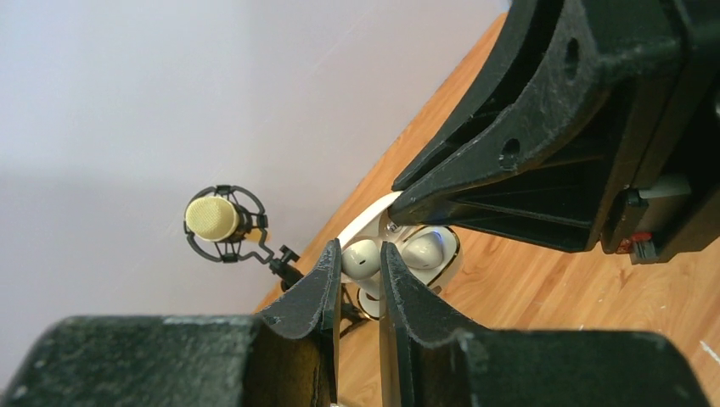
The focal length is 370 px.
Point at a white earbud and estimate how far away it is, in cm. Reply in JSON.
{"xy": [424, 249], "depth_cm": 15.6}
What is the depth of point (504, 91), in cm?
11.1
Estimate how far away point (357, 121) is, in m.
0.734
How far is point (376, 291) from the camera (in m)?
0.151
